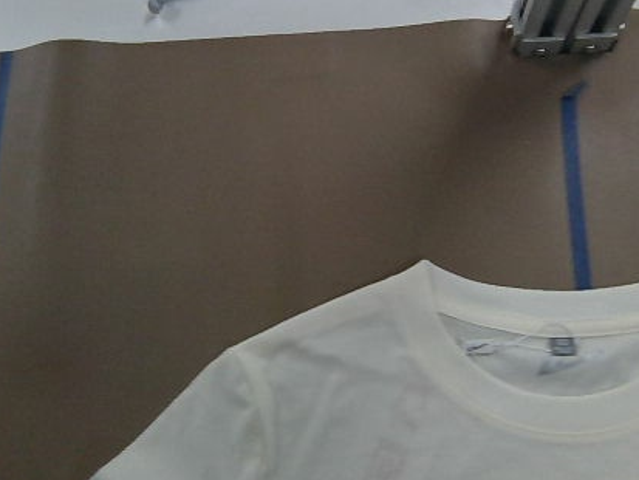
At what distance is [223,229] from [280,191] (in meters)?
0.05

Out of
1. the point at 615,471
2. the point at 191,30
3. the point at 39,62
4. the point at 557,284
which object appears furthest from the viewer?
the point at 191,30

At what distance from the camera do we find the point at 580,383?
42.8 centimetres

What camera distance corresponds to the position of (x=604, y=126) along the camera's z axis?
1.513 ft

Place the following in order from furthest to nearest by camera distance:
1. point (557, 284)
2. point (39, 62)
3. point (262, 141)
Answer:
1. point (39, 62)
2. point (262, 141)
3. point (557, 284)

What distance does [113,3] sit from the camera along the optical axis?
0.65 meters

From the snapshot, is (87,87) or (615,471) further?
(87,87)

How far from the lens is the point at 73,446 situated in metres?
0.46

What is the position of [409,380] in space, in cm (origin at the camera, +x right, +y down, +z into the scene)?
(5.5, 8.5, 44.0)

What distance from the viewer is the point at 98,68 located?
51.3 centimetres

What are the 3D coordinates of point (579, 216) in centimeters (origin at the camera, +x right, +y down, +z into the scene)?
(16.5, -1.5, 45.1)

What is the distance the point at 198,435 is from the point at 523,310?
213 millimetres

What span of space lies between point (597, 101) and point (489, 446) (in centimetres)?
23.2

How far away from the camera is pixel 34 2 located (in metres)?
0.66

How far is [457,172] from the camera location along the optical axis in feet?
1.53

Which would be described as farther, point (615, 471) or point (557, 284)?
point (557, 284)

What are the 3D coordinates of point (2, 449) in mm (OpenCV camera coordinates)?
(-198, 131, 461)

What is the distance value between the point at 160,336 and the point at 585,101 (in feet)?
1.04

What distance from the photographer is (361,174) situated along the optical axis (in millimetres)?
474

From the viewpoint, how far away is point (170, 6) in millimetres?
640

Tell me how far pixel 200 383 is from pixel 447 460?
15.7cm

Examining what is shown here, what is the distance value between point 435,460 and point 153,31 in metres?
0.44

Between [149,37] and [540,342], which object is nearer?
[540,342]
